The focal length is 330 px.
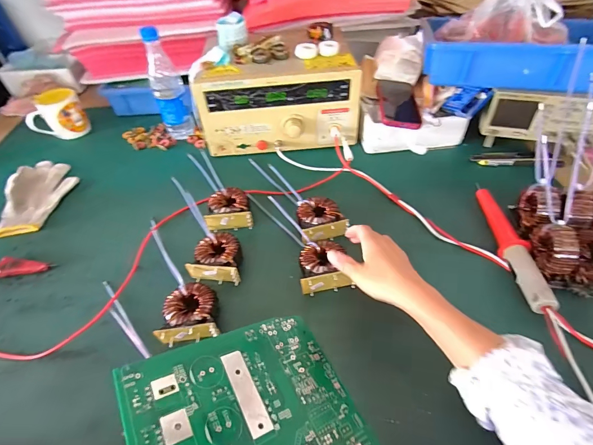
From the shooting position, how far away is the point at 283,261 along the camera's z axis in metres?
0.552

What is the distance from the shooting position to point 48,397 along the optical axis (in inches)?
16.02

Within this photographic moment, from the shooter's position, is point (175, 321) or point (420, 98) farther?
point (420, 98)

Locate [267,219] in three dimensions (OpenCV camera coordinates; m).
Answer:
(-0.052, -0.006, 0.592)

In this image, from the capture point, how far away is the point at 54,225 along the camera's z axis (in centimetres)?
62.7

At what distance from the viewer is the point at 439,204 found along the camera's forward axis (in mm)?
661

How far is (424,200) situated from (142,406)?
0.583 m

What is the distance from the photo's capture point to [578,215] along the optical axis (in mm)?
485

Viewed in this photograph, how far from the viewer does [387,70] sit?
0.710 metres

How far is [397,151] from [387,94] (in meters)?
0.199

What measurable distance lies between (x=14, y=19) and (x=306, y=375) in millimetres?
1345

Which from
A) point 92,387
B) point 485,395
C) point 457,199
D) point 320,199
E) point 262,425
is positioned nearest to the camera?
point 485,395

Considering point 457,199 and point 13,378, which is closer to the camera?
point 13,378

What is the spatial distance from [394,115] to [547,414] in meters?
0.676

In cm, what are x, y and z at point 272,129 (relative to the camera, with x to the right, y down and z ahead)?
(-4.9, -18.9, 67.6)

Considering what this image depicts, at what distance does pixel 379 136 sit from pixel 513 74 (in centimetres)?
24.5

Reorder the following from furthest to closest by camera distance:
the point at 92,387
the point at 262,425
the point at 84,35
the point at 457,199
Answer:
the point at 84,35 > the point at 457,199 > the point at 92,387 > the point at 262,425

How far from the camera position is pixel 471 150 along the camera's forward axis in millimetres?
689

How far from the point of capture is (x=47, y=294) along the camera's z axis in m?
0.510

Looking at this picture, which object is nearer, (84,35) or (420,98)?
(420,98)

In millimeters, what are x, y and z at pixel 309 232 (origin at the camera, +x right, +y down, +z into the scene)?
(21, 17, 530)

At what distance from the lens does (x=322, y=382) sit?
0.390 m

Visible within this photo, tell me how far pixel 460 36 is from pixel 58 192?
0.833 meters
